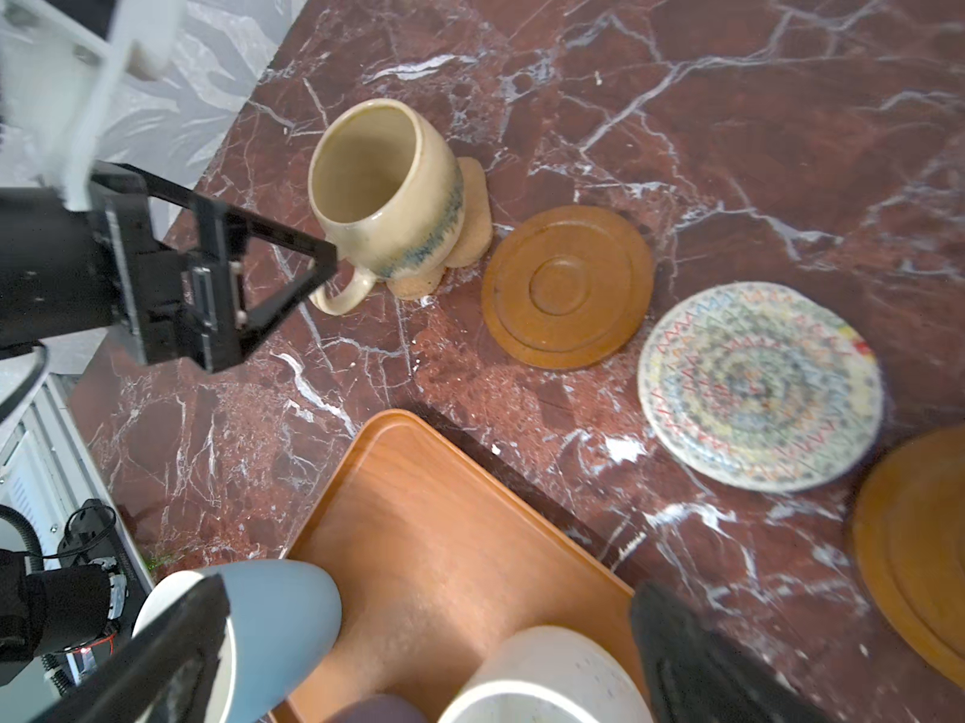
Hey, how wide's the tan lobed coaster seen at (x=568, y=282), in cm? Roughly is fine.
11 cm.
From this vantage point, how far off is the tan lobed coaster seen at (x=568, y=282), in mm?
275 mm.
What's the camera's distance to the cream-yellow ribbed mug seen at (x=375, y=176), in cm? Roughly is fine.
31 cm.
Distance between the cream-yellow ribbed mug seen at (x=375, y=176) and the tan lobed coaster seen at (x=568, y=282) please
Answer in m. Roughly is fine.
0.16 m.
